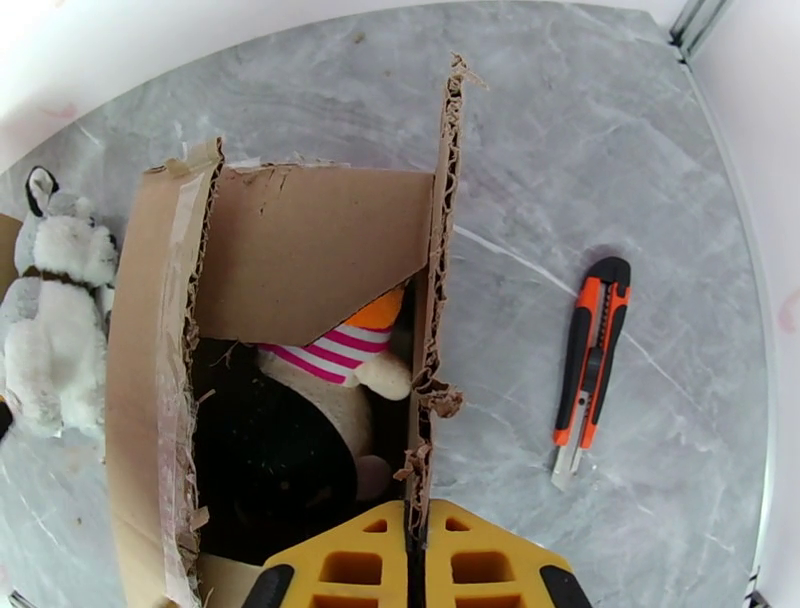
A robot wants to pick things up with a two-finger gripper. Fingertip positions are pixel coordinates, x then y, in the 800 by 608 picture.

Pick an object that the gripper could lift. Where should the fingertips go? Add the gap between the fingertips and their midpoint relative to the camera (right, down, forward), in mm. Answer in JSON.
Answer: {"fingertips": [[552, 340], [620, 360]], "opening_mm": 58, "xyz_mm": [129, 32, 291]}

